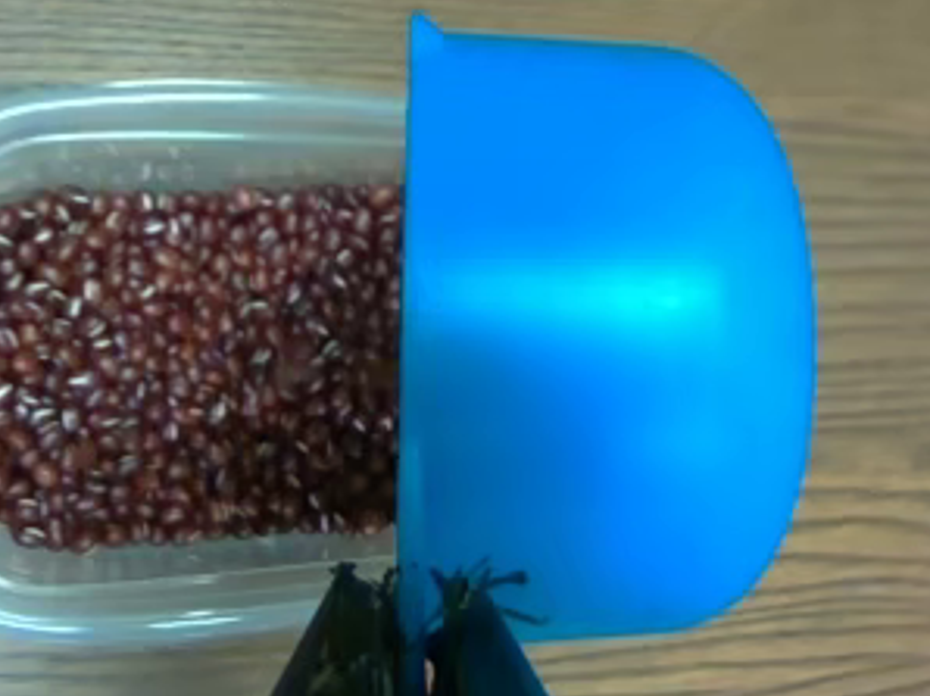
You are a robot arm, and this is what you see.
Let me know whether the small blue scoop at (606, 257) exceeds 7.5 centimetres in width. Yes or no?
no
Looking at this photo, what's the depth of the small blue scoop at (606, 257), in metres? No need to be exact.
I'd estimate 0.11 metres.
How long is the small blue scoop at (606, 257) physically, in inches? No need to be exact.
Somewhere around 3 inches.
